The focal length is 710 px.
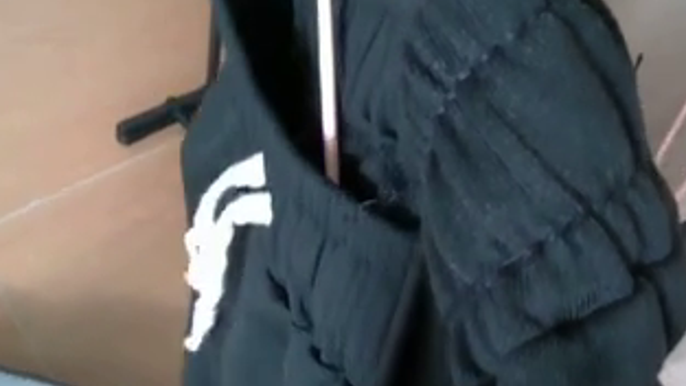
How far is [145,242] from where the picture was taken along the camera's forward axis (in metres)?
1.32

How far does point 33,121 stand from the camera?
1376mm

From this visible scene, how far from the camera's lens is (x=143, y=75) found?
146.5 centimetres

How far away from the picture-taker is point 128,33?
149.5 centimetres

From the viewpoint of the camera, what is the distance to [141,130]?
1.42 m

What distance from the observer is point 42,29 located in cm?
145.8

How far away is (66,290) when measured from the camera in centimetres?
125.7

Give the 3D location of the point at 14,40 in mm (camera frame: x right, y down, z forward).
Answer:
(-596, -274, 1434)

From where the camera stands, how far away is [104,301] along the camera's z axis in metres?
1.26

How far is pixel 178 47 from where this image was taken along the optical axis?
1.51 metres

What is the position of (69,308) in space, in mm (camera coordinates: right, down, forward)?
(-453, 197, 1245)
